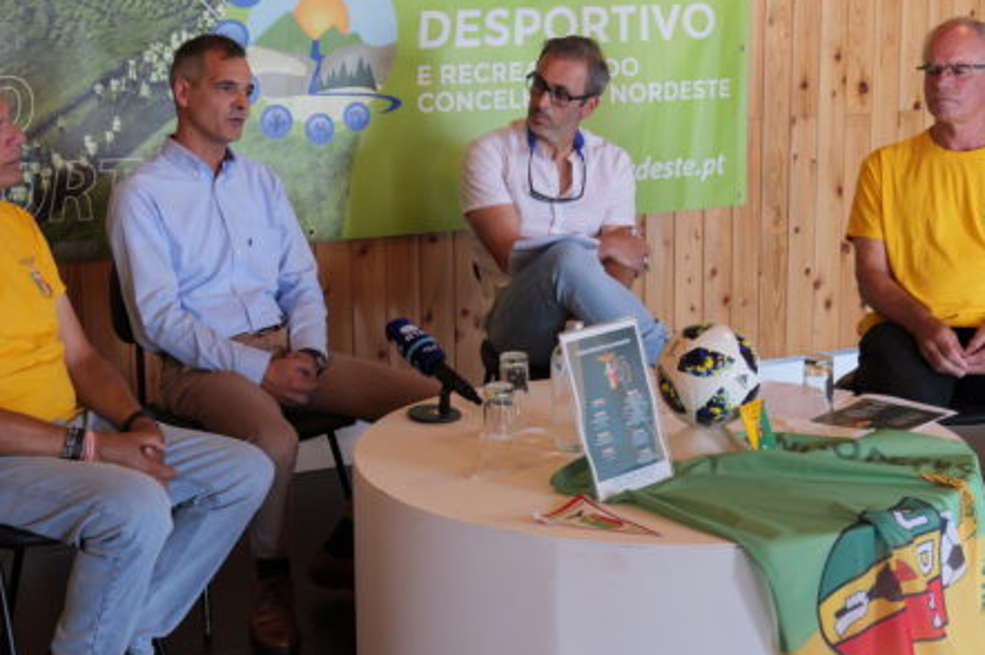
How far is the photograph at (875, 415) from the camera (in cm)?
350.7
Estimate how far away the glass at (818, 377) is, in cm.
357.1
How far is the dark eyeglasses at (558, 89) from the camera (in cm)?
416.9
